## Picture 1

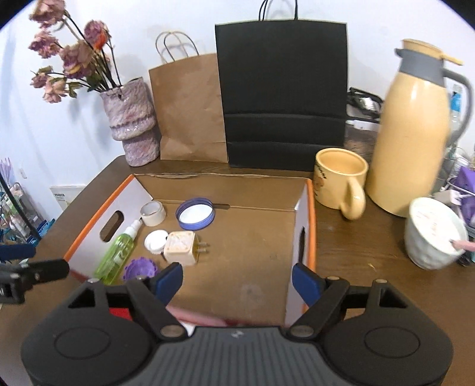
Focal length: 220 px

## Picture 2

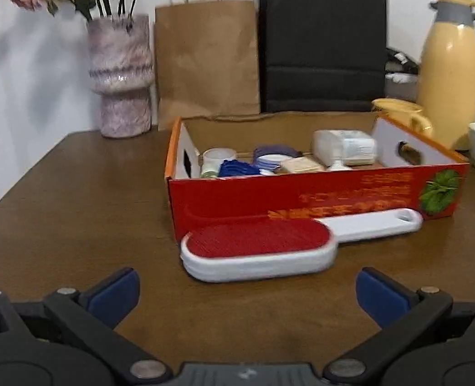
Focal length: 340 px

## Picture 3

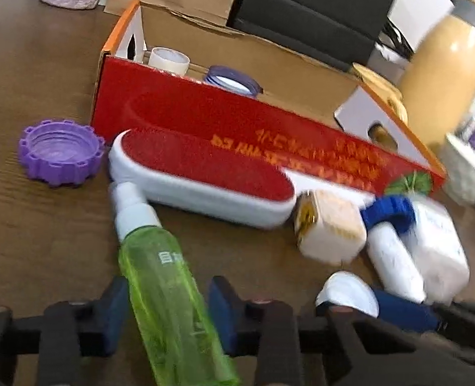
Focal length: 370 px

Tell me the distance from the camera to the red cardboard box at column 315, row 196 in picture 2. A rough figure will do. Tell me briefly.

I'd say 12 inches.

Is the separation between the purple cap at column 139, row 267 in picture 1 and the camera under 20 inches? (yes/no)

Yes

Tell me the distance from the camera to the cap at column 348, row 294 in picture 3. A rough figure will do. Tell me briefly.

Depth: 8 inches.

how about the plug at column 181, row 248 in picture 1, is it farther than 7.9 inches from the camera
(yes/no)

Yes

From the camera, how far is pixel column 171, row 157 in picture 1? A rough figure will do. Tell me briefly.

That's 22 inches.

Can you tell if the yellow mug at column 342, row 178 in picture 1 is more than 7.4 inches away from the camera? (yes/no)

Yes

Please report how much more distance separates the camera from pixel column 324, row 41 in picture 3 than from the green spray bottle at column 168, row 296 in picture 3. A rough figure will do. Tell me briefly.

By about 18 inches.

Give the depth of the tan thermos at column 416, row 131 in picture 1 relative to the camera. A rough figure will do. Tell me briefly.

I'd say 9 inches.

